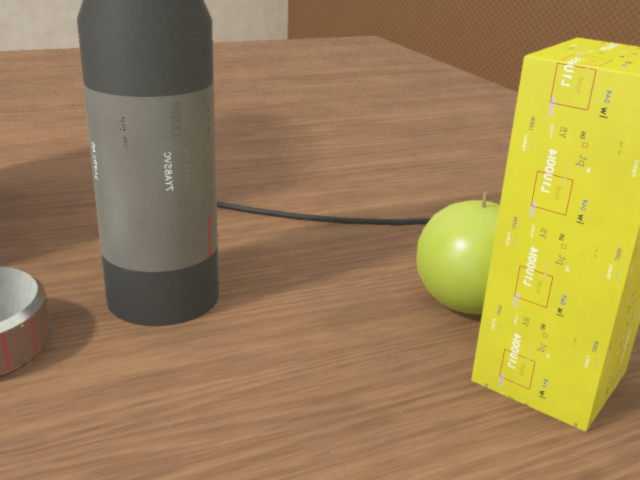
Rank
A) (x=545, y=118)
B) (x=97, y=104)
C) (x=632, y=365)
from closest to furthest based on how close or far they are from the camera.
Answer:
1. (x=545, y=118)
2. (x=97, y=104)
3. (x=632, y=365)

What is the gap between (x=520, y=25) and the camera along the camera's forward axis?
11.546ft

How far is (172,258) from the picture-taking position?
1.456ft

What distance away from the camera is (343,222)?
613 millimetres

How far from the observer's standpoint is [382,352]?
446mm

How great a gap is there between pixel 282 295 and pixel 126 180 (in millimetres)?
142

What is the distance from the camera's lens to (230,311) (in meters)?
0.482

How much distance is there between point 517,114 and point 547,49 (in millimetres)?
36

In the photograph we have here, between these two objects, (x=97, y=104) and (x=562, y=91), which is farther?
(x=97, y=104)

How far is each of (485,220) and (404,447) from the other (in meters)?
0.160

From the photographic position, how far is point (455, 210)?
1.550 ft

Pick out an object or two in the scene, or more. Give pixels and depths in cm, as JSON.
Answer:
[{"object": "box", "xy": [567, 235], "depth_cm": 35.6}]

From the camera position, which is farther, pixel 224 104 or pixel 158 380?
pixel 224 104

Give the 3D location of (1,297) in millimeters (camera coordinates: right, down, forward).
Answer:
(-186, 34, 420)

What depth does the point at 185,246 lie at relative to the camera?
1.460ft

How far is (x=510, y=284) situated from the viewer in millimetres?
385

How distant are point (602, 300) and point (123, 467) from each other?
249mm

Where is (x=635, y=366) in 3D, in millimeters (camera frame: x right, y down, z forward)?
(195, 78, 444)
